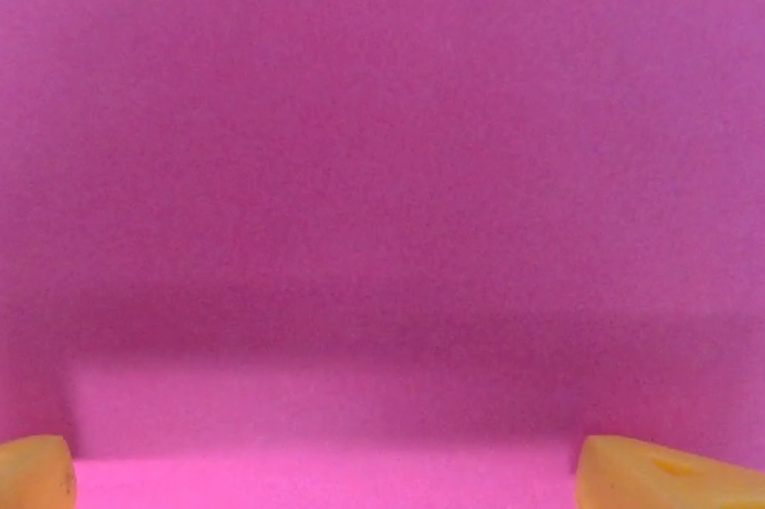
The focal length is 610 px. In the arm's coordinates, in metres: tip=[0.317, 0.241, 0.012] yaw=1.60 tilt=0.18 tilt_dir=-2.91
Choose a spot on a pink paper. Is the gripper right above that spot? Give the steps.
Pink paper: pixel (322, 169)
Where the gripper would land: (327, 451)
Gap right in the image: about -0.001 m
Gap up in the image: about 0.046 m
Image right, in the arm's axes = (cos(yaw), sin(yaw)) = (cos(1.60), sin(1.60)) = (-0.029, 1.000)
Image up, in the arm's axes = (-sin(yaw), cos(yaw)) = (-1.000, -0.029)
Move = gap right * image right + gap up * image up = -0.001 * (-0.029, 1.000) + 0.046 * (-1.000, -0.029) = (-0.046, -0.002) m
Goal = tip + move = (0.317, 0.241) + (-0.046, -0.002) = (0.271, 0.239) m
Distance to move = sqrt((-0.046)^2 + (-0.002)^2) = 0.046 m
Lined up (within 0.02 m)? 0.046 >= 0.02, so no
